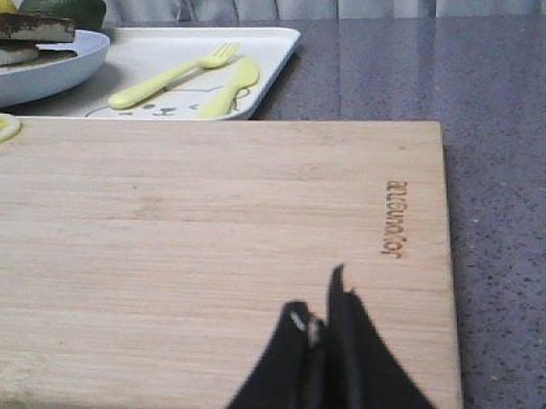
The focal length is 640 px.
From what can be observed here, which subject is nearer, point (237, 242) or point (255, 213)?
point (237, 242)

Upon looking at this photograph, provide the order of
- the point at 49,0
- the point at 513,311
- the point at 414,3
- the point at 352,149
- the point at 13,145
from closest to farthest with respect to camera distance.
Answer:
the point at 513,311, the point at 352,149, the point at 13,145, the point at 49,0, the point at 414,3

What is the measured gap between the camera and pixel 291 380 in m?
0.086

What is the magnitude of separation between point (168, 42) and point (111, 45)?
0.191 feet

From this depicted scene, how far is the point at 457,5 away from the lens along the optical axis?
708 millimetres

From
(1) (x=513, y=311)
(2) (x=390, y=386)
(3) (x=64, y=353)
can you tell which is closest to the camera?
(2) (x=390, y=386)

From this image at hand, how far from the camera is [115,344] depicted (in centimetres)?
22.9

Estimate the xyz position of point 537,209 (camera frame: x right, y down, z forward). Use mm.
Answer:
(133, 3, 319)

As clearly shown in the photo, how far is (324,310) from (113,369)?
13.2 centimetres

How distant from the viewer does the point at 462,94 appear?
0.482 metres

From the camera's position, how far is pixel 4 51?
1.621 ft

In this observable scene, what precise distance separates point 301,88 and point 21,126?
8.40 inches

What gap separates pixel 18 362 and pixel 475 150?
0.277 metres

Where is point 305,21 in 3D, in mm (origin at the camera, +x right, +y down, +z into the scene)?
(38, -212, 737)

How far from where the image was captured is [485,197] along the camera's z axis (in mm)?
334

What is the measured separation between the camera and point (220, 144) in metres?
0.382

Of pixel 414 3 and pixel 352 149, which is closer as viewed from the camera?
pixel 352 149

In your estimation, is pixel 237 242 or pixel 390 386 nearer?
pixel 390 386

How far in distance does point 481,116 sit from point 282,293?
0.256m

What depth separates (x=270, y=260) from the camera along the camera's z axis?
10.51 inches

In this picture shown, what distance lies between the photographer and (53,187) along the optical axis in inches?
13.61

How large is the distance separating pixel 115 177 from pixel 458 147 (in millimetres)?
206

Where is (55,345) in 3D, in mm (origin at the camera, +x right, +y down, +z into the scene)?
(-75, 49, 232)
